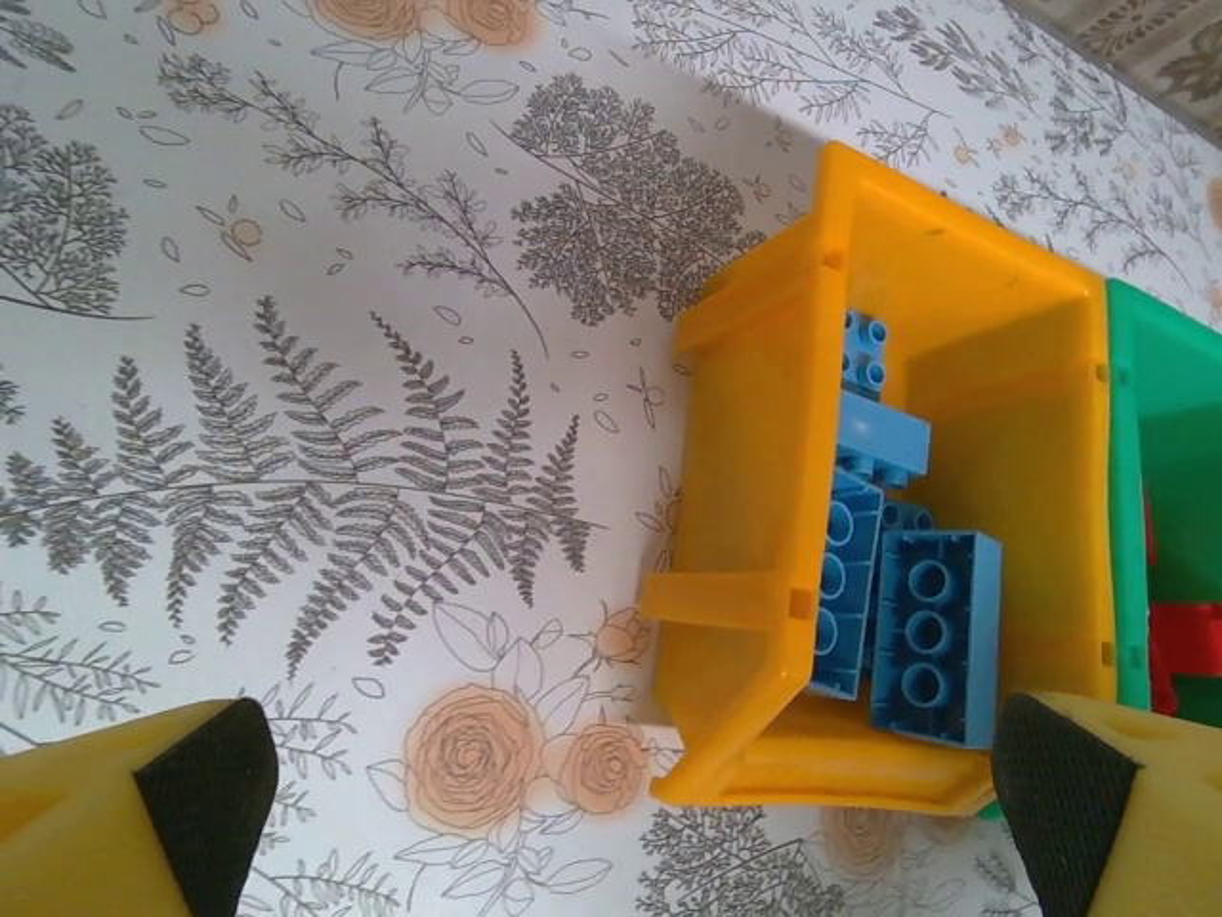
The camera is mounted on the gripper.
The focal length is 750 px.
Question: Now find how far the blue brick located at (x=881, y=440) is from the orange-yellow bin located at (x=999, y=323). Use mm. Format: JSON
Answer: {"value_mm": 64}

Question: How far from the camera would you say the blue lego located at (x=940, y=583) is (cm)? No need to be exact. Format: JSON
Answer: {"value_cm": 24}

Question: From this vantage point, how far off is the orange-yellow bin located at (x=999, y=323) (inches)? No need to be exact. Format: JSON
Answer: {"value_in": 10}

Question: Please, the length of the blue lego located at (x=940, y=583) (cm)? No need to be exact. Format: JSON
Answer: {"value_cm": 6}

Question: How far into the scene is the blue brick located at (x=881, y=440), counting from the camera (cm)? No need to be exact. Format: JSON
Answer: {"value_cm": 25}

